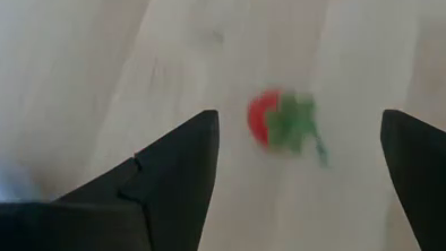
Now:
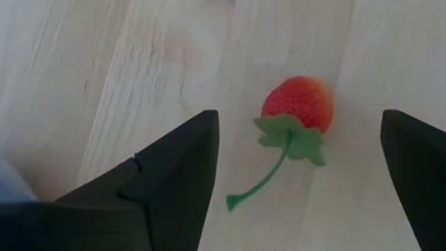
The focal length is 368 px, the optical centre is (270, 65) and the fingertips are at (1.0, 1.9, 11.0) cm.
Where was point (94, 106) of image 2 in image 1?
[102, 118]
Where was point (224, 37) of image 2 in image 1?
[214, 63]
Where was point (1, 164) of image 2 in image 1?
[12, 166]
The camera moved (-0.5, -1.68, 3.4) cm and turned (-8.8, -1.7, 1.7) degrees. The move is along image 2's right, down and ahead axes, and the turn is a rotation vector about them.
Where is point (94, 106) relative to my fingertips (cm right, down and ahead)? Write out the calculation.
Match in image 1: (102, 118)
Lens distortion: small
With the camera's turn undone = (102, 118) rotated by (8.8, 1.7, -1.7) degrees = (118, 65)
Disparity in y = 65 − 106 = -41 px
Pixels from centre = 65 − 65 = 0 px
Depth = (focal length × move down − pixels from centre × move ahead) / disparity = (368 × (-1.68) − 0 × 3.4) / (-41) = (-618.24 − 0) / (-41) = -618.24 / (-41) = 15.1 cm
Right of the camera = (x − centre x) × depth / focal length = (94 − 270) × 15.1 / 368 = -7.2 cm
Down from the camera = (y − centre y) × depth / focal length = (106 − 65) × 15.1 / 368 = 1.7 cm
From the fingertips = (right, down, depth) − fingertips = (-7.2, 1.7, 15.1) − (1.0, 1.9, 11.0) = (-8.2, -0.2, 4.1) cm
Is that point where the fingertips would close? no
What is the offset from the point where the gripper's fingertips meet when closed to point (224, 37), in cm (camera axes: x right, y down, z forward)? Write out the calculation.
Match in image 1: (214, 63)
Lens distortion: small
With the camera's turn undone = (214, 63) rotated by (8.8, 1.7, -1.7) degrees = (224, 8)
Disparity in y = 8 − 37 = -29 px
Pixels from centre = 8 − 65 = -57 px
Depth = (focal length × move down − pixels from centre × move ahead) / disparity = (368 × (-1.68) − (-57) × 3.4) / (-29) = (-618.24 − (-193.8)) / (-29) = -424.44 / (-29) = 14.6 cm
Right of the camera = (x − centre x) × depth / focal length = (224 − 270) × 14.6 / 368 = -1.8 cm
Down from the camera = (y − centre y) × depth / focal length = (37 − 65) × 14.6 / 368 = -1.1 cm
From the fingertips = (right, down, depth) − fingertips = (-1.8, -1.1, 14.6) − (1.0, 1.9, 11.0) = (-2.8, -3.0, 3.6) cm
Is that point where the fingertips would close? no
